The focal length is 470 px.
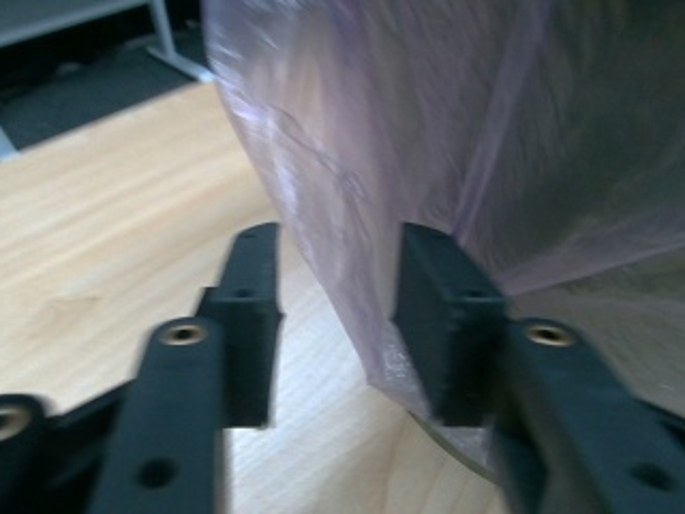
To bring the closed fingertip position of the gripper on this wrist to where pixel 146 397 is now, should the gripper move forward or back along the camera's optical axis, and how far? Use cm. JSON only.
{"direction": "back", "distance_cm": 5.5}

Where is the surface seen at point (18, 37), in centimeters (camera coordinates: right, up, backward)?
(-109.0, 73.9, -146.4)

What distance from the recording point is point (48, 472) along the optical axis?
0.06 metres

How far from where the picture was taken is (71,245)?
0.895ft

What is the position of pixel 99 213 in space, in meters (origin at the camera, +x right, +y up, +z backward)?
(-0.161, 0.029, -0.294)

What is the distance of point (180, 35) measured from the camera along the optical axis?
80.46 inches

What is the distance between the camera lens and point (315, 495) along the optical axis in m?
0.18

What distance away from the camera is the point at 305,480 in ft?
0.61

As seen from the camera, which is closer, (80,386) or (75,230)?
(80,386)

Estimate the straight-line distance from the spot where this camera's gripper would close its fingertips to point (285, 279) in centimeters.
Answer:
14.8

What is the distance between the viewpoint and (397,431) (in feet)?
0.66

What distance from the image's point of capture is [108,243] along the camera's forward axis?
275 mm

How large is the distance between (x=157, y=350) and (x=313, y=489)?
0.14 metres

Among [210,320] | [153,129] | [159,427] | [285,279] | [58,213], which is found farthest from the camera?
[153,129]

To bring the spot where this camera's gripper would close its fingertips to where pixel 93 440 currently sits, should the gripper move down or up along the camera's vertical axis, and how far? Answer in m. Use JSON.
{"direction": "down", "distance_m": 0.019}

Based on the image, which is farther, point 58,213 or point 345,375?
point 58,213

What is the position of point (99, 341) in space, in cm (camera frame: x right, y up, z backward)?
(-12.4, -4.3, -22.7)

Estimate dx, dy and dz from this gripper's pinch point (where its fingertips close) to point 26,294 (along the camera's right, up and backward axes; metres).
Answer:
(-0.177, -0.014, -0.132)

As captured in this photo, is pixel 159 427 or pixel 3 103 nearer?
pixel 159 427

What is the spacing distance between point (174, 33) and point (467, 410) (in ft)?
7.66

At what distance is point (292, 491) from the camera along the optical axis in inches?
7.22

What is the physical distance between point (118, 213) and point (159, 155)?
6.7cm

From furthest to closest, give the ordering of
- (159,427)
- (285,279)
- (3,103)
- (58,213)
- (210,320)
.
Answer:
(3,103), (58,213), (285,279), (210,320), (159,427)

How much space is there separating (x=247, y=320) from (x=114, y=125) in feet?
1.17

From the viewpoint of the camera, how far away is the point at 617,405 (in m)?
0.06
